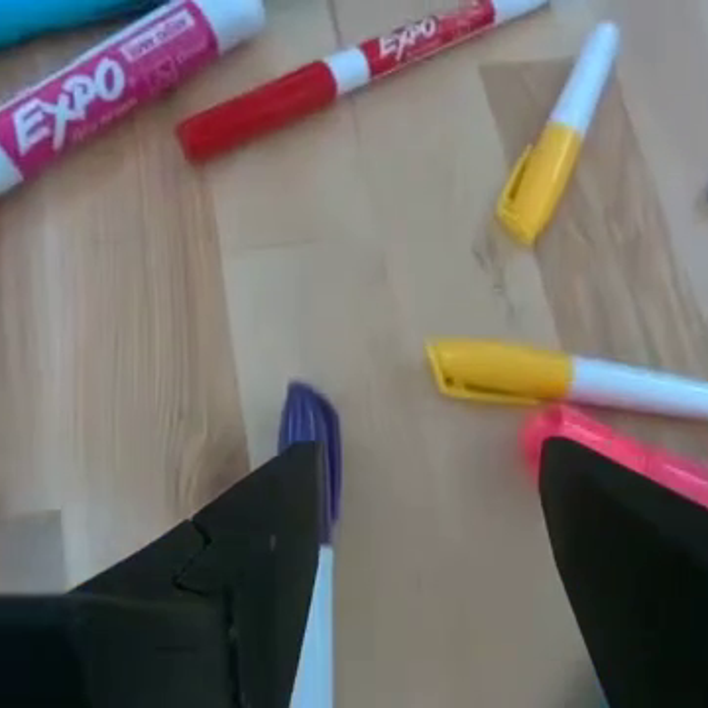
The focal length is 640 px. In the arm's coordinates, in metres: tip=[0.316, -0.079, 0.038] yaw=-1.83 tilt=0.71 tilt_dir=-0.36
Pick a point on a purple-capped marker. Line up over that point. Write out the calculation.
Purple-capped marker: at (311, 425)
Going straight down, the gripper lands at: (403, 509)
Error right in the image ~ -0.023 m
Error up in the image ~ 0.018 m
Image right, in the arm's axes = (cos(yaw), sin(yaw)) = (cos(-1.83), sin(-1.83)) = (-0.256, -0.967)
Image up, in the arm's axes = (-sin(yaw), cos(yaw)) = (0.967, -0.256)
Move = error right * image right + error up * image up = -0.023 * (-0.256, -0.967) + 0.018 * (0.967, -0.256) = (0.023, 0.018) m
New position = tip + move = (0.316, -0.079) + (0.023, 0.018) = (0.339, -0.061) m
Distance to move = sqrt(0.023**2 + 0.018**2) = 0.029 m
Lined up to begin with (within 0.02 m)? 0.029 >= 0.02, so no
